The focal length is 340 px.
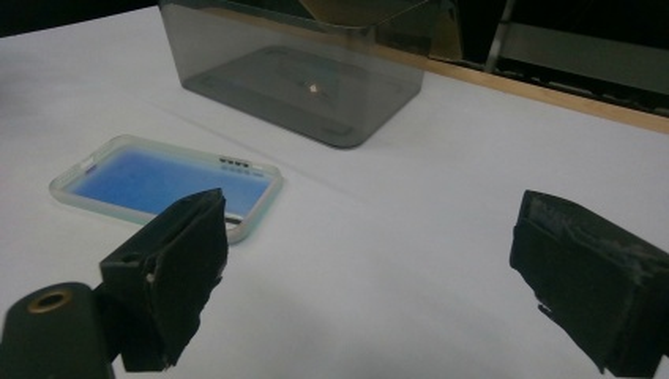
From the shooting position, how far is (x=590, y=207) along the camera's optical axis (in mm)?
245

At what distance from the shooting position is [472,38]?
1603 mm

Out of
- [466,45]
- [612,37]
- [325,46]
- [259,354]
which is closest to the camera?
[259,354]

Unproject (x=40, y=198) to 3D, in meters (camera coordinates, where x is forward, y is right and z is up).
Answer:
(0.236, -0.204, -0.007)

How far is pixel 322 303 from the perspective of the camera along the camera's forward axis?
182 mm

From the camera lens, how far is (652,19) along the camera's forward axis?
4.189 ft

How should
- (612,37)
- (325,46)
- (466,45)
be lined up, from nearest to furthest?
1. (325,46)
2. (612,37)
3. (466,45)

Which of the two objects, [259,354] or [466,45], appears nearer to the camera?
[259,354]

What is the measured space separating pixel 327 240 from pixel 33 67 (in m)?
0.43

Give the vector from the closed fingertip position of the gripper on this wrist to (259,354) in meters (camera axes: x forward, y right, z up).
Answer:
(0.048, -0.044, -0.071)

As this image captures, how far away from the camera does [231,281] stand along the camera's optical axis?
0.19 metres

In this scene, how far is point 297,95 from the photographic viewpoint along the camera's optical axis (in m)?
0.28

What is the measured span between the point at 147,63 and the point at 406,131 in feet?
1.07

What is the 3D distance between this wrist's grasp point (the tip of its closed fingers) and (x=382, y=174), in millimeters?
157

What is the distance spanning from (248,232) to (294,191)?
4.8 cm

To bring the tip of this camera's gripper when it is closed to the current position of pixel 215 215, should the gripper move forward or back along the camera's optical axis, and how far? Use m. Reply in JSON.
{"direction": "back", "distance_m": 0.031}

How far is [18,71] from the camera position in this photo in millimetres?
388

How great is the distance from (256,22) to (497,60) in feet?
5.26

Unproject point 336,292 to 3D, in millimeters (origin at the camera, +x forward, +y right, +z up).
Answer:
(187, 2, -57)

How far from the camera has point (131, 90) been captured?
362mm

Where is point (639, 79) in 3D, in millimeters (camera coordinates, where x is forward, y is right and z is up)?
(1328, 1192, 425)

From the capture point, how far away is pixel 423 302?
0.18m

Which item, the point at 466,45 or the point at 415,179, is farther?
the point at 466,45

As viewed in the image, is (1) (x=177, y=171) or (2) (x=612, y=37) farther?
(2) (x=612, y=37)

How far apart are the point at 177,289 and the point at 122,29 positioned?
1.953ft

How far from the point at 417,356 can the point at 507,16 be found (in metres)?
1.68

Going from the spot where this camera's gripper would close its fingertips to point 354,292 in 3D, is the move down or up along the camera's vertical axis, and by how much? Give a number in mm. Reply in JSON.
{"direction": "down", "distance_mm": 50}
